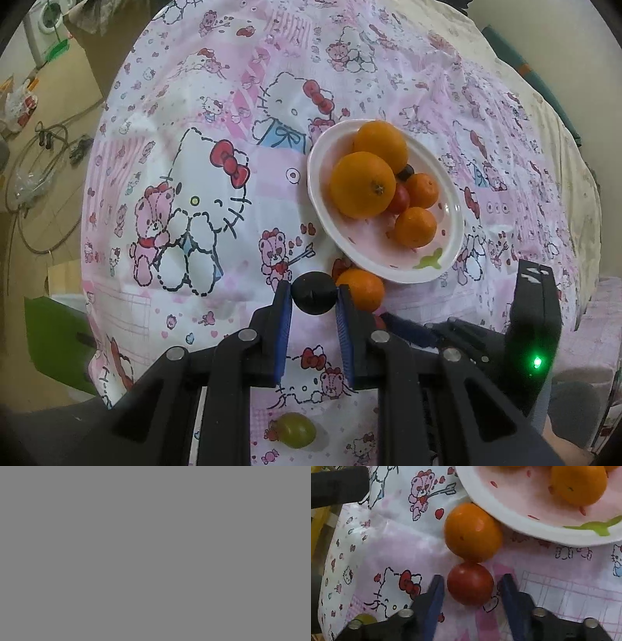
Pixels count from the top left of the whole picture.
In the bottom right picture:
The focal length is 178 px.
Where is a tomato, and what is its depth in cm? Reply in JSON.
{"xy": [470, 583], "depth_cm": 11.1}
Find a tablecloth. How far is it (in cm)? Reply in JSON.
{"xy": [580, 602], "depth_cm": 9.7}
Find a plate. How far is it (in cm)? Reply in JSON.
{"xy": [552, 530], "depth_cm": 10.3}
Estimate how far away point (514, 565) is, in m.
0.124
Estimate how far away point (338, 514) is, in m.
1.116
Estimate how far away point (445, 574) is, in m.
0.136
